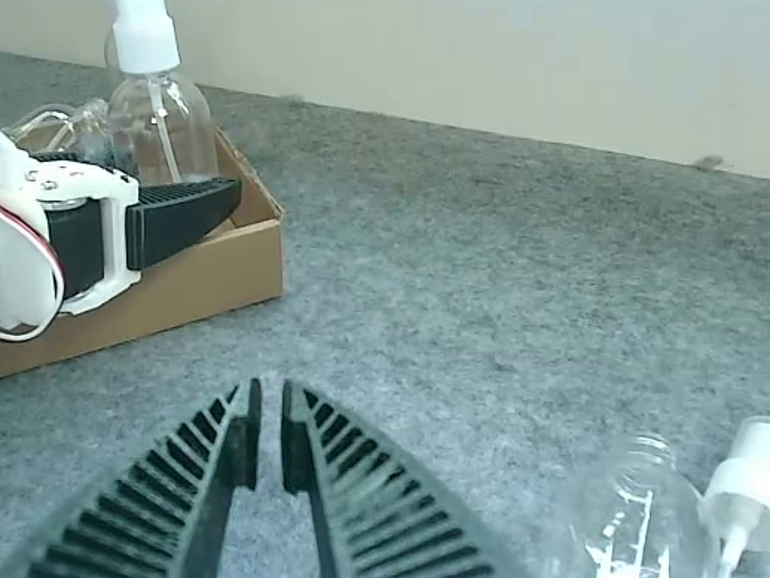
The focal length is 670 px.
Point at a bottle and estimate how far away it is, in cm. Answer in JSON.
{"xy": [629, 544], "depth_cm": 20.7}
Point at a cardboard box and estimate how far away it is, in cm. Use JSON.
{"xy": [229, 272], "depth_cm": 28.4}
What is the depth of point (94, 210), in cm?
22.7
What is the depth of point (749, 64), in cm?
35.5
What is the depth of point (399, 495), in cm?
9.5
